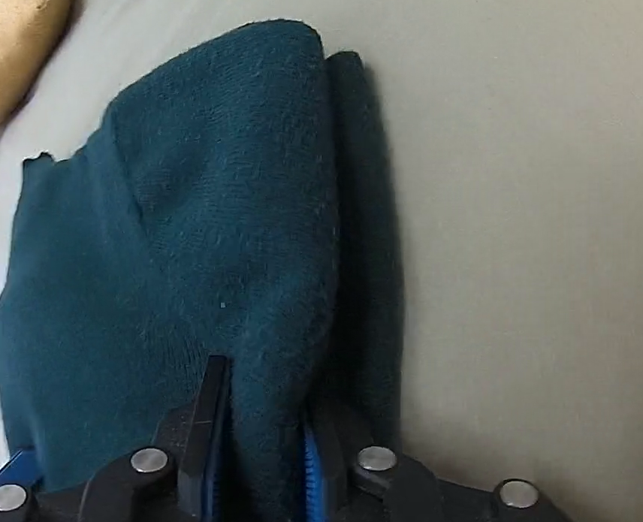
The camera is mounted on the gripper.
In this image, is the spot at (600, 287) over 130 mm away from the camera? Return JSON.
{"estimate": false}
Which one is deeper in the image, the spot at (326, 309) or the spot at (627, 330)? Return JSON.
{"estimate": "spot at (326, 309)"}
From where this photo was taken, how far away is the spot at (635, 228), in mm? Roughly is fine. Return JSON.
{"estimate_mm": 81}
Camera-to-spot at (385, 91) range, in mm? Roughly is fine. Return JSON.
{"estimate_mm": 128}
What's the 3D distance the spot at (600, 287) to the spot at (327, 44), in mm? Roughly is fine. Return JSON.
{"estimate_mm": 116}
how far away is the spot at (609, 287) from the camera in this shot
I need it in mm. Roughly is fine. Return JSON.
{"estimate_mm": 83}
